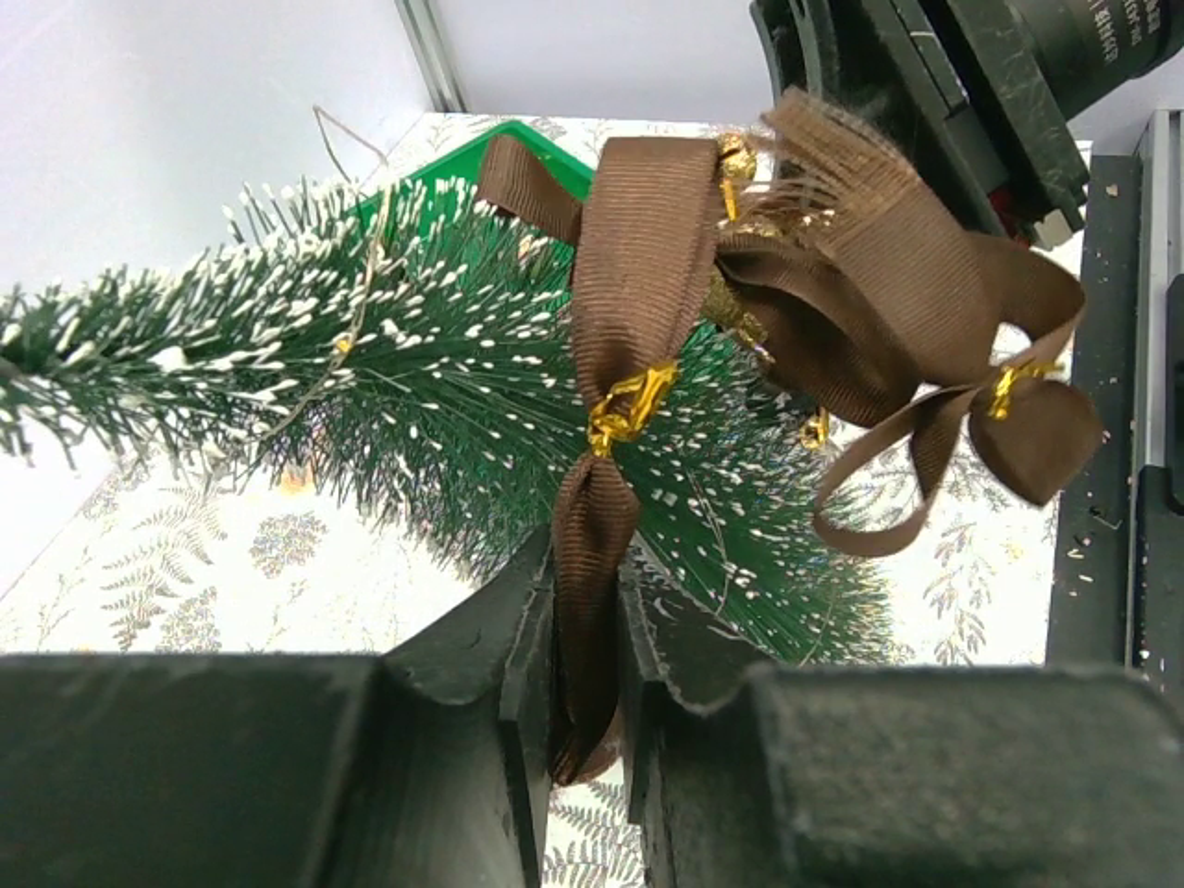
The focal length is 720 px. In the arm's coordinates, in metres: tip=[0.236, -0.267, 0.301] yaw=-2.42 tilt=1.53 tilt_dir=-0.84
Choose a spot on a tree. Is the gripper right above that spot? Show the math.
Tree: at (380, 343)
Going straight down, the gripper lands at: (585, 544)
Offset right in the image ~ -0.018 m
Offset up in the image ~ 0.000 m
Image right, in the arm's axes = (cos(yaw), sin(yaw)) = (cos(-2.42), sin(-2.42)) = (-0.751, -0.661)
Image up, in the arm's axes = (-sin(yaw), cos(yaw)) = (0.661, -0.751)
Move = offset right * image right + offset up * image up = -0.018 * (-0.751, -0.661) + 0.000 * (0.661, -0.751) = (0.014, 0.012) m
Target = tip + move = (0.236, -0.267) + (0.014, 0.012) = (0.250, -0.255) m
Distance to move = sqrt(0.014**2 + 0.012**2) = 0.018 m
Lined up (within 0.02 m)? 0.018 < 0.02, so yes
